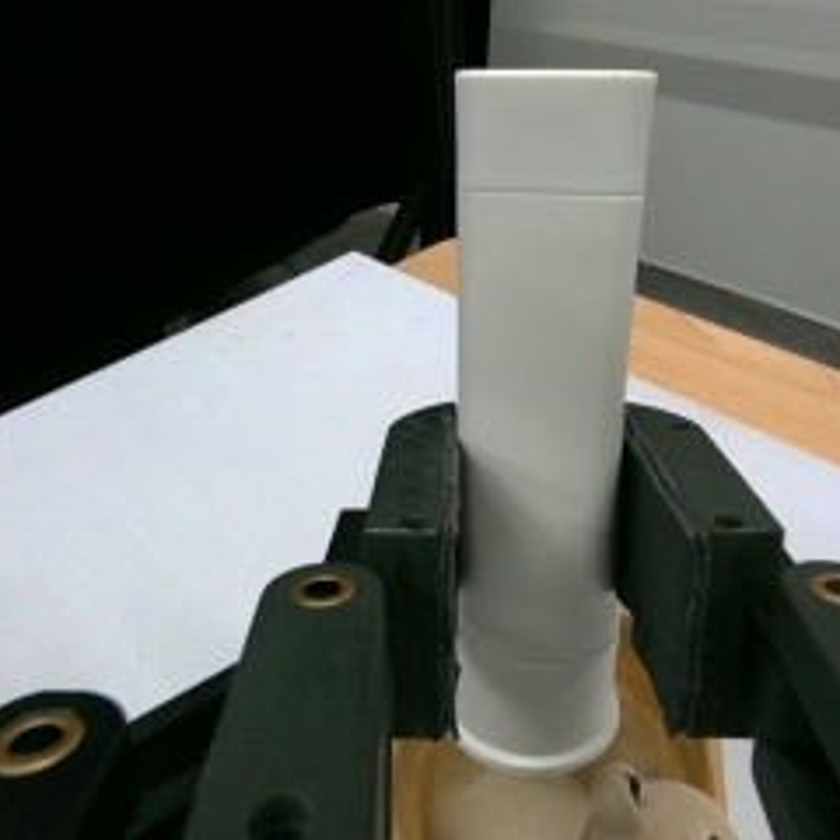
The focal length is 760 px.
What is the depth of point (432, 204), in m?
1.363
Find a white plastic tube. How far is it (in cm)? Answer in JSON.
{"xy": [551, 124], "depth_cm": 7.4}
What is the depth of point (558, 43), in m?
1.473
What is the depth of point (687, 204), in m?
1.445
